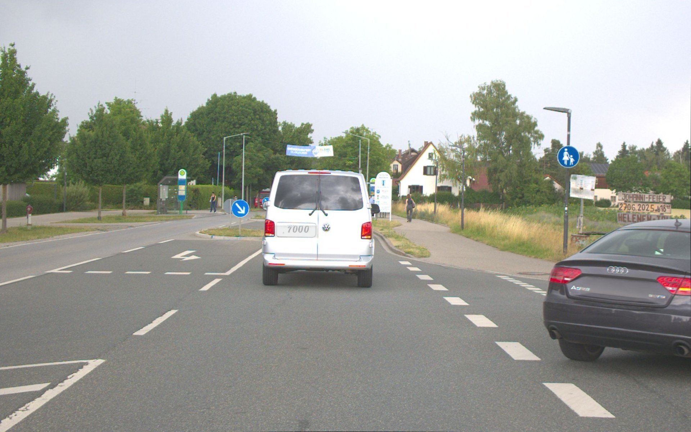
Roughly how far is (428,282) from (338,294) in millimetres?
3751

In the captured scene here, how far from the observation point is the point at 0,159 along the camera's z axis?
4863cm

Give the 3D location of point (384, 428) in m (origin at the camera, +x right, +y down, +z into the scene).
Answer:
(0.27, 1.41, 8.06)

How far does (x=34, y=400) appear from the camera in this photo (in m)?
8.97

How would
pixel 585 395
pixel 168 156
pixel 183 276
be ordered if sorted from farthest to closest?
pixel 168 156
pixel 183 276
pixel 585 395

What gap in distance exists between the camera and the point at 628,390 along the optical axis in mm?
10091

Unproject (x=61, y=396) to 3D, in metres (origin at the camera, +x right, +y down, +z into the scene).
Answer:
(-2.09, 1.36, 9.16)

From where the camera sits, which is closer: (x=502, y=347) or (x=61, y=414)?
(x=61, y=414)

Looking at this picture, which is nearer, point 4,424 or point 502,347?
point 4,424

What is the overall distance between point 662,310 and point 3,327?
24.2 ft

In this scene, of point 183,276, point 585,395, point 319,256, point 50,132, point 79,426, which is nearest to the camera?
point 79,426

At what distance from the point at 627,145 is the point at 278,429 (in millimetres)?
26433

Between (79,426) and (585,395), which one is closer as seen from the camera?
(79,426)

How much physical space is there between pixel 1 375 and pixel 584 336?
4.88m

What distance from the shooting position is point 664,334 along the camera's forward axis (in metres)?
9.91

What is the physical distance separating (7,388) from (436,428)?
3503 millimetres

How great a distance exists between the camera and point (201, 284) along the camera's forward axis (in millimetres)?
20507

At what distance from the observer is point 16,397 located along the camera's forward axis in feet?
29.9

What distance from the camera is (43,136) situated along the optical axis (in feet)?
160

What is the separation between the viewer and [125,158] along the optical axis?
68.1 meters

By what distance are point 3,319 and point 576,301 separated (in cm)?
731

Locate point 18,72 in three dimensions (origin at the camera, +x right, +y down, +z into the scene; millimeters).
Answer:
(-13077, -5561, 49598)

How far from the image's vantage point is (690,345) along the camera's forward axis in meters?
9.90
